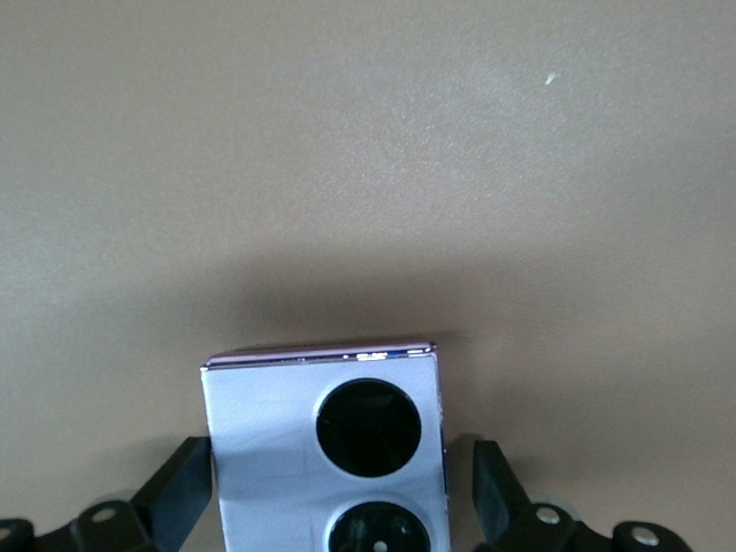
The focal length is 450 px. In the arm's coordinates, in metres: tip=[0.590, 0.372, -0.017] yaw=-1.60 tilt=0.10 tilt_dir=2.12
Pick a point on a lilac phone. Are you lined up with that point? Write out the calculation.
Lilac phone: pixel (328, 460)
Going straight down, the gripper lands at: (343, 449)
Error right in the image ≈ 0.000 m
Error up in the image ≈ 0.011 m, after correcting for the viewing angle (in raw pixels, the point is below the landing spot)
Image right, in the arm's axes = (cos(yaw), sin(yaw)) = (cos(-1.60), sin(-1.60)) = (-0.029, -1.000)
Image up, in the arm's axes = (-sin(yaw), cos(yaw)) = (1.000, -0.029)
Move = error right × image right + error up × image up = 0.000 × (-0.029, -1.000) + 0.011 × (1.000, -0.029) = (0.011, 0.000) m
Target = tip + move = (0.590, 0.372) + (0.011, 0.000) = (0.601, 0.372) m
Distance to move = √(0.011² + 0.000²) = 0.011 m
Lined up (within 0.02 m)? 0.011 < 0.02, so yes
